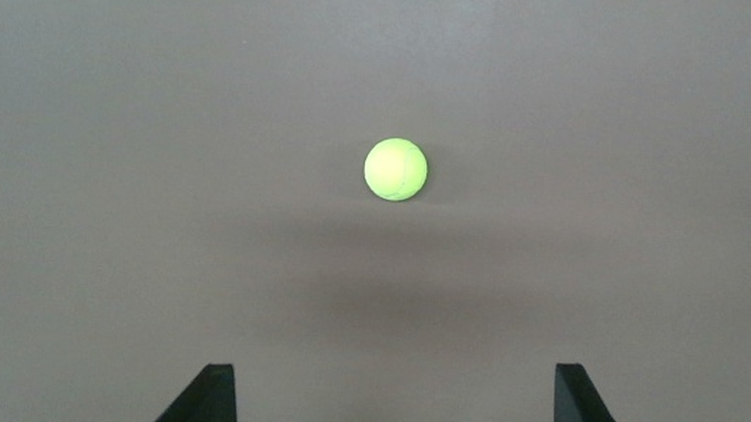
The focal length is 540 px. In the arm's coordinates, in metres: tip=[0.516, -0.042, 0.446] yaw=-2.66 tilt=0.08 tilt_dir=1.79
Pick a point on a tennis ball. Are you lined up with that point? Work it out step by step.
Tennis ball: at (393, 162)
Going straight down, the gripper lands at: (430, 157)
Error right in the picture ~ -0.037 m
Error up in the picture ~ 0.003 m
Picture right, in the arm's axes = (cos(yaw), sin(yaw)) = (cos(-2.66), sin(-2.66)) = (-0.886, -0.463)
Picture up, in the arm's axes = (-sin(yaw), cos(yaw)) = (0.463, -0.886)
Move = error right * picture right + error up * picture up = -0.037 * (-0.886, -0.463) + 0.003 * (0.463, -0.886) = (0.034, 0.014) m
New position = tip + move = (0.516, -0.042) + (0.034, 0.014) = (0.550, -0.028) m
Length of the move = sqrt(0.034**2 + 0.014**2) = 0.037 m
Lined up (within 0.02 m)? 0.037 >= 0.02, so no
